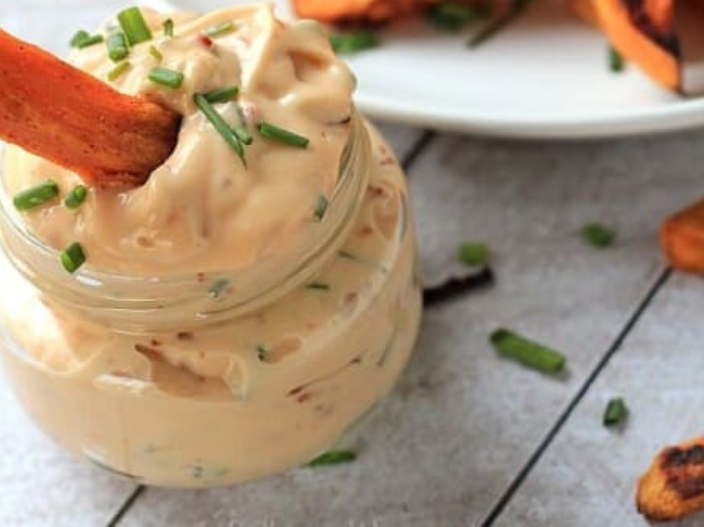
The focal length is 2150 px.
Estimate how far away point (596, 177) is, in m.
0.41
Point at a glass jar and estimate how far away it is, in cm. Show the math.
Location: (214, 338)
Endpoints: (7, 373), (421, 300)
Span in pixels = √((421 - 7)² + (373 - 300)²) = 420 px
Physical span ≈ 6.7 cm
Distance = focal length · physical span / span in pixels = 2150 · 6.7 / 420 = 34.3 cm
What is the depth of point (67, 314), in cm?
34.0
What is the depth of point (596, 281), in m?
0.39
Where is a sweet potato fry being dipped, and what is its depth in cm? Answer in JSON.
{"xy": [51, 109], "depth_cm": 30.9}
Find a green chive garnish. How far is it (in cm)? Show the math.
Location: (526, 352)
Endpoints: (489, 335), (563, 366)
Span in pixels = √((563 - 489)² + (366 - 335)²) = 80 px
Physical span ≈ 1.4 cm
Distance = focal length · physical span / span in pixels = 2150 · 1.4 / 80 = 37.6 cm
